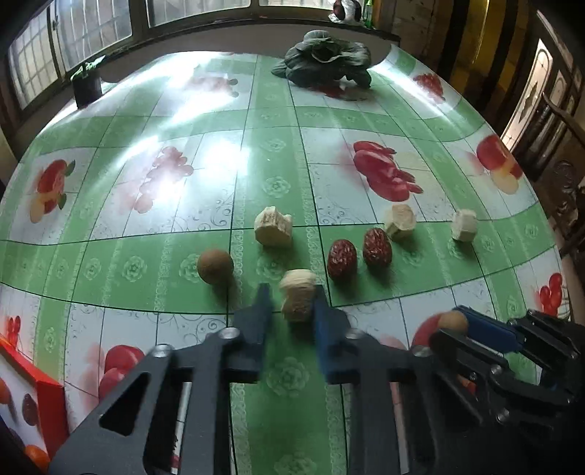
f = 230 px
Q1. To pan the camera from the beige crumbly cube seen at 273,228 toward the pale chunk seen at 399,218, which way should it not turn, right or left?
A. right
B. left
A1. B

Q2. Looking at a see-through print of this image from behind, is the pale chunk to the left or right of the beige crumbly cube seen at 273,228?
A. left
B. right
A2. A

